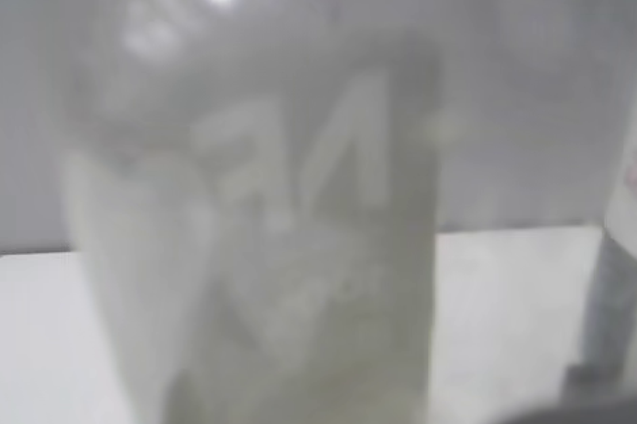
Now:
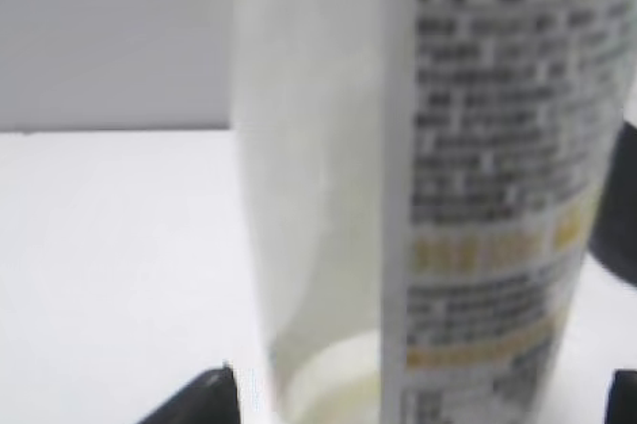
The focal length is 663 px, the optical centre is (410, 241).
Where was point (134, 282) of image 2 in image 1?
out of view
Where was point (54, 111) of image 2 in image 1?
[27, 227]
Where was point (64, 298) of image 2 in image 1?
out of view
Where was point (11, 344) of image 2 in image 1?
out of view
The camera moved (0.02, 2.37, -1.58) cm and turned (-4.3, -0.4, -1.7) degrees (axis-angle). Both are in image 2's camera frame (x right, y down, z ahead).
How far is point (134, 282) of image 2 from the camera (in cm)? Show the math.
In image 1: out of view, so can't triangulate
Estimated depth ≈ 19.6 cm
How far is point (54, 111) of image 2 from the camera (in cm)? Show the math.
In image 1: (27, 227)
Lens distortion: small
Corrected for the turn = (27, 227) rotated by (4.3, 0.4, 1.7) degrees = (33, 166)
Disparity in y = 166 - 111 = 55 px
Pixels from centre = 166 - 241 = -75 px
Depth = (focal length * move down - pixels from centre * move ahead) / disparity = (663 * 2.37 - (-75) * (-1.58)) / 55 = (1571.31 - 118.5) / 55 = 1452.81 / 55 = 26.4 cm
